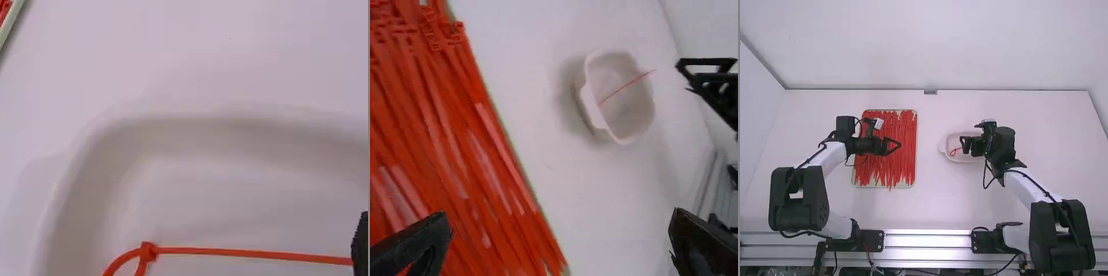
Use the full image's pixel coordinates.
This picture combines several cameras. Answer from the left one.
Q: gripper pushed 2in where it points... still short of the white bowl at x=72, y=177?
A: Yes
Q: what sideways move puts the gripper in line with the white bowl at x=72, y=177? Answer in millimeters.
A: 50 to the left
